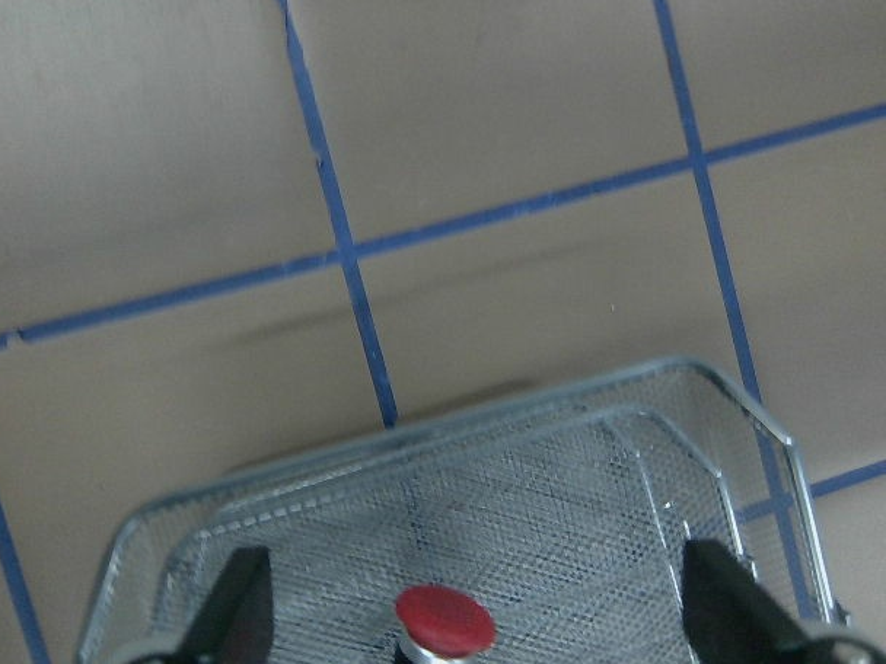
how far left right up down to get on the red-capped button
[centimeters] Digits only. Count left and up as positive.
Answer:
[0.3, -10.0]
